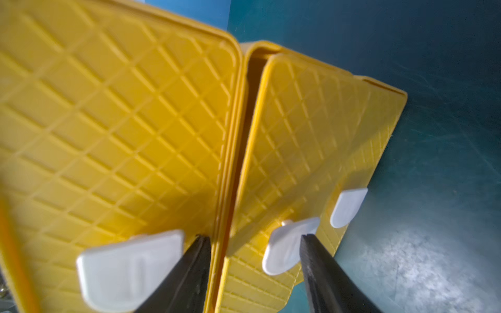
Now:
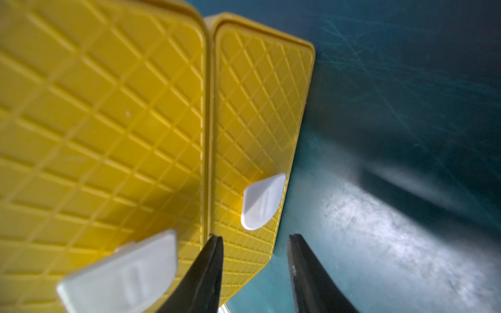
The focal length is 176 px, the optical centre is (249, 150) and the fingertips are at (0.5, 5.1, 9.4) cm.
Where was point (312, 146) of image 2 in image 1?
[391, 170]
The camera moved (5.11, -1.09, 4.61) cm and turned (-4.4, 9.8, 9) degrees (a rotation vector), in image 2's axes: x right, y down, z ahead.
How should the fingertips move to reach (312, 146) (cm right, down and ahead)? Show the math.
Match in image 1: (391, 170)
Lens distortion: small
Corrected for the turn = (391, 170) rotated by (4.4, -9.8, -9) degrees = (347, 137)
Shift in x = 347 − 312 = 35 px
Pixels from centre = 347 − 249 = 98 px
Depth = (focal length × move right − pixels from centre × move ahead) / shift = (176 × 5.11 − 98 × 4.61) / 35 = (899.36 − 451.78) / 35 = 447.58 / 35 = 12.8 cm
Right of the camera = (x − centre x) × depth / focal length = (312 − 249) × 12.8 / 176 = 4.6 cm
Down from the camera = (y − centre y) × depth / focal length = (146 − 150) × 12.8 / 176 = -0.3 cm
From the fingertips = (right, down, depth) − fingertips = (4.6, -0.3, 12.8) − (0.5, 5.1, 9.4) = (4.1, -5.4, 3.4) cm
Between the fingers? no
